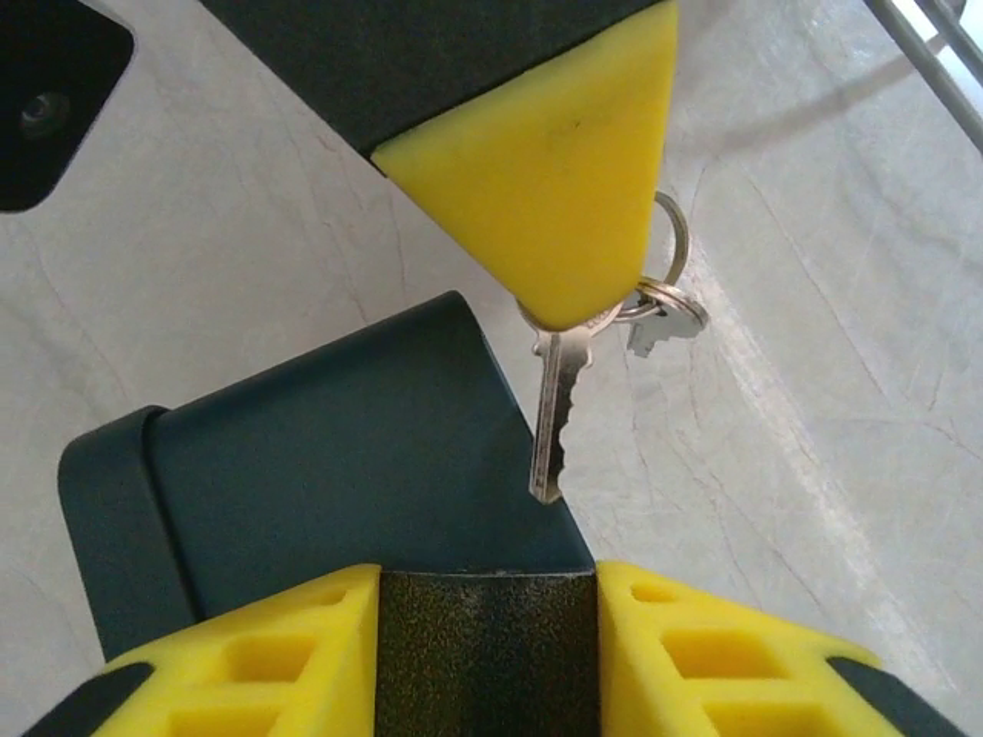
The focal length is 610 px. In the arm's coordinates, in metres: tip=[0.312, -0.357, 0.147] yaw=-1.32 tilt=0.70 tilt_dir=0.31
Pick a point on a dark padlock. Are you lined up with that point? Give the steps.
Dark padlock: pixel (483, 653)
Spot straight below the gripper: (487, 598)
Offset right in the picture: about 0.000 m
Offset up in the picture: about -0.007 m
Picture right, in the arm's axes = (cos(yaw), sin(yaw)) = (cos(-1.32), sin(-1.32)) = (0.248, -0.969)
Picture up, in the arm's axes = (-sin(yaw), cos(yaw)) = (0.969, 0.248)
Move = offset right * picture right + offset up * picture up = 0.000 * (0.248, -0.969) + (-0.007) * (0.969, 0.248) = (-0.007, -0.002) m
New position = tip + move = (0.312, -0.357) + (-0.007, -0.002) = (0.305, -0.359) m
Length of the move = sqrt((-0.007)^2 + (-0.002)^2) = 0.007 m
Lined up (within 0.02 m)? 0.007 < 0.02, so yes
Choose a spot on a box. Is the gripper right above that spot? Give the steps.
Box: pixel (338, 446)
Spot straight below the gripper: (487, 598)
Offset right in the picture: about -0.025 m
Offset up in the picture: about 0.024 m
Picture right, in the arm's axes = (cos(yaw), sin(yaw)) = (cos(-1.32), sin(-1.32)) = (0.248, -0.969)
Picture up, in the arm's axes = (-sin(yaw), cos(yaw)) = (0.969, 0.248)
Move = offset right * picture right + offset up * picture up = -0.025 * (0.248, -0.969) + 0.024 * (0.969, 0.248) = (0.017, 0.030) m
New position = tip + move = (0.312, -0.357) + (0.017, 0.030) = (0.329, -0.327) m
Length of the move = sqrt(0.017^2 + 0.030^2) = 0.034 m
Lined up (within 0.02 m)? 0.034 >= 0.02, so no
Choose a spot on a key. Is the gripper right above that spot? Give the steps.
Key: pixel (553, 415)
Spot straight below the gripper: (487, 598)
Offset right in the picture: about 0.011 m
Offset up in the picture: about 0.026 m
Picture right, in the arm's axes = (cos(yaw), sin(yaw)) = (cos(-1.32), sin(-1.32)) = (0.248, -0.969)
Picture up, in the arm's axes = (-sin(yaw), cos(yaw)) = (0.969, 0.248)
Move = offset right * picture right + offset up * picture up = 0.011 * (0.248, -0.969) + 0.026 * (0.969, 0.248) = (0.028, -0.004) m
New position = tip + move = (0.312, -0.357) + (0.028, -0.004) = (0.340, -0.361) m
Length of the move = sqrt(0.028^2 + (-0.004)^2) = 0.028 m
Lined up (within 0.02 m)? 0.028 >= 0.02, so no
